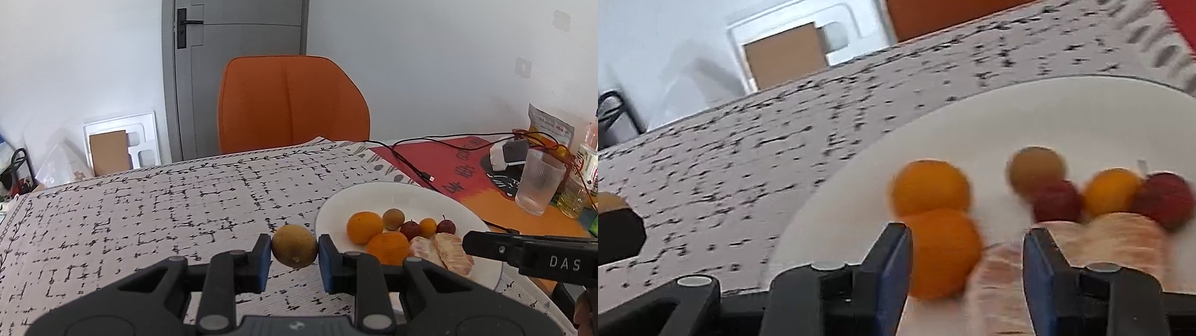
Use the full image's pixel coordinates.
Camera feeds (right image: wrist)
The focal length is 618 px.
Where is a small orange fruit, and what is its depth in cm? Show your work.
Location: (1112, 193)
Endpoints: (1083, 197), (1140, 186)
Size in pixels = √((1140 - 1083)² + (197 - 186)²) = 58 px
Actual size ≈ 2.4 cm
Distance from the camera = focal length · actual size / size in pixels = 618 · 2.4 / 58 = 25.6 cm
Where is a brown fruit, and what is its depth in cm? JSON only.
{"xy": [1035, 168], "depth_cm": 27.7}
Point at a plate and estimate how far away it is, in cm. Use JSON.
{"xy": [1195, 127], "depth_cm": 24.8}
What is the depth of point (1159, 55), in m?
0.36
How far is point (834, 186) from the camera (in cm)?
29.8
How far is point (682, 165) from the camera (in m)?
0.47
